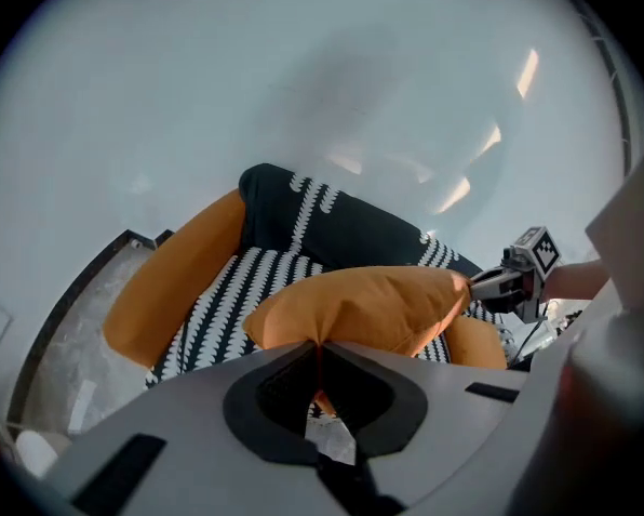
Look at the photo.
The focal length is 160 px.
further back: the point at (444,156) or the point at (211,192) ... The point at (211,192)
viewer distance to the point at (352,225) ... 634 mm
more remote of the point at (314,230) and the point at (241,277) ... The point at (314,230)
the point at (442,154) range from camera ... 487 mm
